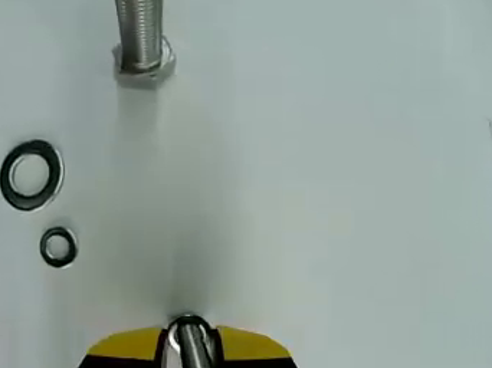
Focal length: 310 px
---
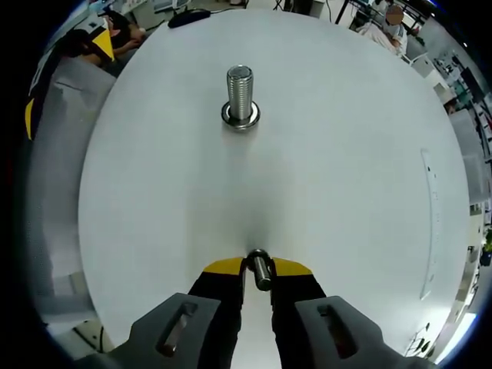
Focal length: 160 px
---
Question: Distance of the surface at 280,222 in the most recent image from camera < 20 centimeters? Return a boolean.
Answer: True

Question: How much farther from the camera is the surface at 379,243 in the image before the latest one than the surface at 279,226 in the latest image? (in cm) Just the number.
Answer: 2.2

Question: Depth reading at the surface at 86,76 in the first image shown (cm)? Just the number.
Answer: 13.5

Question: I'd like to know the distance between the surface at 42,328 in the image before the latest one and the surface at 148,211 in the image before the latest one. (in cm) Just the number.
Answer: 7.6

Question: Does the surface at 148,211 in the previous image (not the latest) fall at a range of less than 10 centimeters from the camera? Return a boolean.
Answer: False

